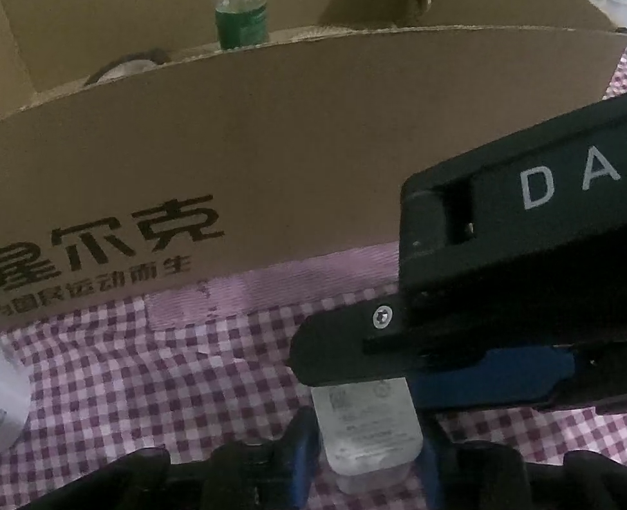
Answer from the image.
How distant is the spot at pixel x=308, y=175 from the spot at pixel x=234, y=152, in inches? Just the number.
1.2
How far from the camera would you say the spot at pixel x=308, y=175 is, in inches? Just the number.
6.8
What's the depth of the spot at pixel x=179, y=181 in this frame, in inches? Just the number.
6.4
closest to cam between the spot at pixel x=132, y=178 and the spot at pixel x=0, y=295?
spot at pixel x=132, y=178
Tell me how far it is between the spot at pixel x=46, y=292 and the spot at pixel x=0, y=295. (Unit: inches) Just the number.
0.9
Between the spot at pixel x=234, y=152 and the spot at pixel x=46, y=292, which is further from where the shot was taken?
spot at pixel x=46, y=292
